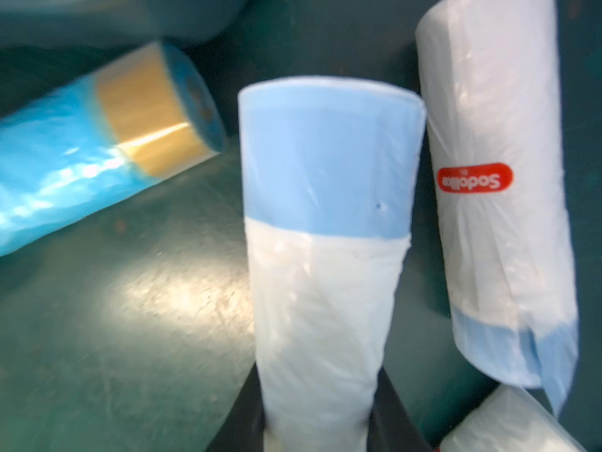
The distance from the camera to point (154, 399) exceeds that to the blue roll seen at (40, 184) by 61 mm.
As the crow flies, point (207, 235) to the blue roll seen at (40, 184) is 65 mm.
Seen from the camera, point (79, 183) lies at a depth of 93 mm.
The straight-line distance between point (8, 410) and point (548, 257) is 284 mm.
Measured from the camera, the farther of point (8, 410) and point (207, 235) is point (8, 410).
